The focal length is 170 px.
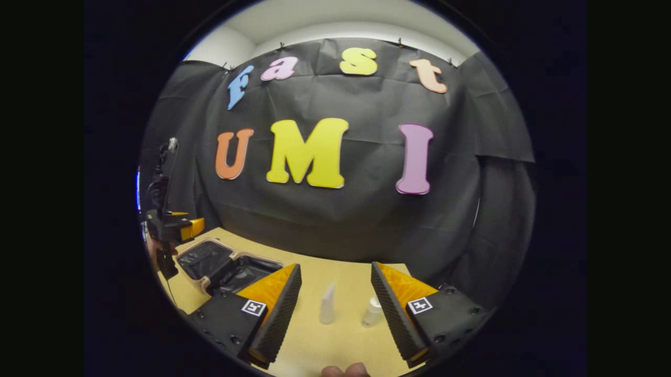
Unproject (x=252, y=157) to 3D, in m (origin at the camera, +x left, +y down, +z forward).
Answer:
(0.397, -0.264, 0.766)

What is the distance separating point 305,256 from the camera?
0.78 metres

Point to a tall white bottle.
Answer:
(327, 303)

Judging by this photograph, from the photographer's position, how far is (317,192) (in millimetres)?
729

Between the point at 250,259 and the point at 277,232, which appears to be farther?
the point at 277,232

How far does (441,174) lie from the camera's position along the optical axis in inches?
25.22

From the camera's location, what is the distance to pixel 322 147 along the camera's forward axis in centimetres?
68.9

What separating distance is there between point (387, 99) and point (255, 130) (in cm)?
65.6

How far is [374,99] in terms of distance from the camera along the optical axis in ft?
2.01

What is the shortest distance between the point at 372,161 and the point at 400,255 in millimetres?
502

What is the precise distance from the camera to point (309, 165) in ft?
2.38

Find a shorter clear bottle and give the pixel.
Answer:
(372, 311)

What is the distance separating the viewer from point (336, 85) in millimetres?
622

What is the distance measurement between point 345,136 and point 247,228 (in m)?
0.72

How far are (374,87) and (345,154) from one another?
1.329 ft

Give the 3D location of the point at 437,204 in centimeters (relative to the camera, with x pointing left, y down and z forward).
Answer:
(-46.6, 0.0, 66.6)

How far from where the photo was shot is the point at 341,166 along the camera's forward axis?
69.2cm
